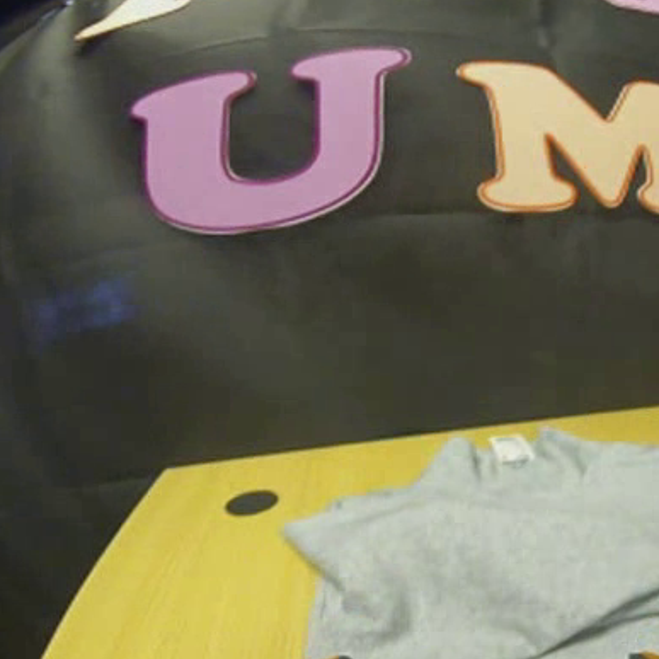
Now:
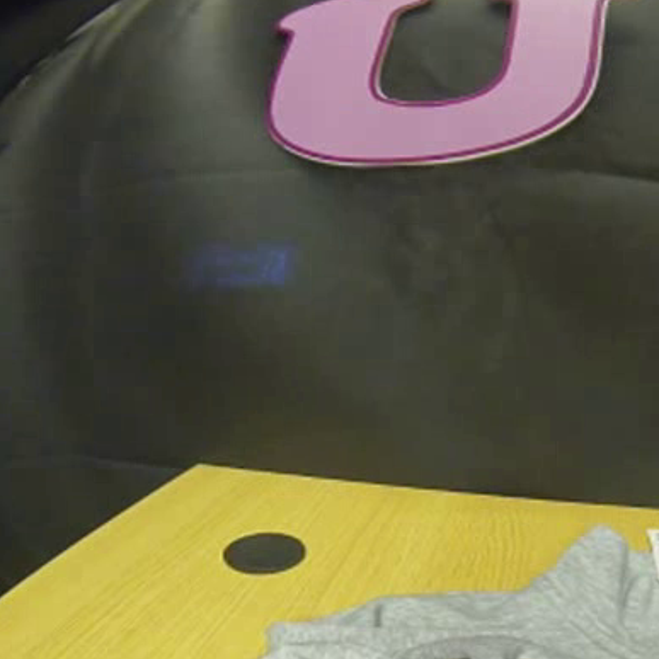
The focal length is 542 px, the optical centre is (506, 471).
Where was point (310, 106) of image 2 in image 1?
[179, 187]
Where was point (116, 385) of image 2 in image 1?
[84, 431]
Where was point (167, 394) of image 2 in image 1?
[126, 428]
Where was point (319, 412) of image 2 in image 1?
[242, 415]
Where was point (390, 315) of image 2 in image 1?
[277, 335]
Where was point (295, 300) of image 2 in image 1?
[206, 338]
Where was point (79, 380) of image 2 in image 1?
[52, 435]
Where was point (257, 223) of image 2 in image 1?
[165, 288]
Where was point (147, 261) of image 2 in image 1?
[87, 331]
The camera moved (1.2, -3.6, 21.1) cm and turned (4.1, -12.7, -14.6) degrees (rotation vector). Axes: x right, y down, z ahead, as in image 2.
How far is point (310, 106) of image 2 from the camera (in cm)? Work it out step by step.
Match in image 1: (179, 187)
Lens distortion: too large to triangulate
Depth by eye: about 35.6 cm
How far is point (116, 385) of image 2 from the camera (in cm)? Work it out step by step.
Match in image 1: (84, 431)
Lens distortion: too large to triangulate
Depth by eye: about 44.5 cm
